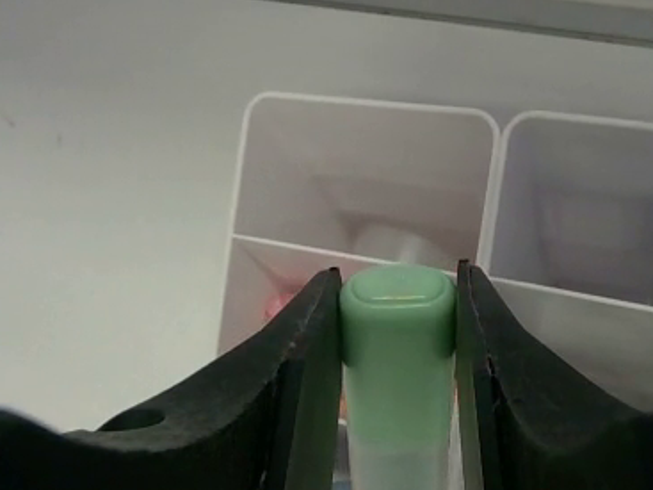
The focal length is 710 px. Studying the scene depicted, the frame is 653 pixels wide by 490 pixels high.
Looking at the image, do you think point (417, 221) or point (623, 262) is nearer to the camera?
point (623, 262)

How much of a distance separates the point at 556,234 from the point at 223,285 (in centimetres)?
12.6

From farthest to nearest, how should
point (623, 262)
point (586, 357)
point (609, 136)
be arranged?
point (623, 262), point (586, 357), point (609, 136)

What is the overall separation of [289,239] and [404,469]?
139 mm

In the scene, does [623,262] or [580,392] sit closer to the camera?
[580,392]

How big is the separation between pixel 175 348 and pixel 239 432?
327mm

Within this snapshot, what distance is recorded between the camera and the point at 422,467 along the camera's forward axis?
0.165m

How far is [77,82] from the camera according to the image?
51.6 centimetres

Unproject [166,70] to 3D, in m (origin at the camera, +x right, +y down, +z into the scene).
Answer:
(-0.107, -0.118, 0.486)

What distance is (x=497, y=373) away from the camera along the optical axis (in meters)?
0.089

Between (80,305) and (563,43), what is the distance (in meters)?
0.311

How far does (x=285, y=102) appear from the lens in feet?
0.829

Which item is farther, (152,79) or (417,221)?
(152,79)

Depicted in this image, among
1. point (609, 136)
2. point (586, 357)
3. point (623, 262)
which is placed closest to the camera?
point (609, 136)

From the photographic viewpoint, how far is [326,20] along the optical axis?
451mm

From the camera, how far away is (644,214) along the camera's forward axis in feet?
0.750

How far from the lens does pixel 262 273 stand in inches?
10.79

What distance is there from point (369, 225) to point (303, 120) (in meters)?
0.071

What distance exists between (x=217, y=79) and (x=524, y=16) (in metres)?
0.200

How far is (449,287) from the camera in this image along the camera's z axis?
0.466 feet

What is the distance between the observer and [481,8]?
415 millimetres

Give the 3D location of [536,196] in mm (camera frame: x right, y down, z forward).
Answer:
(75, -17, 243)

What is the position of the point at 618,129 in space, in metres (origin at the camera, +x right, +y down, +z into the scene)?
(0.086, -0.034, 0.197)
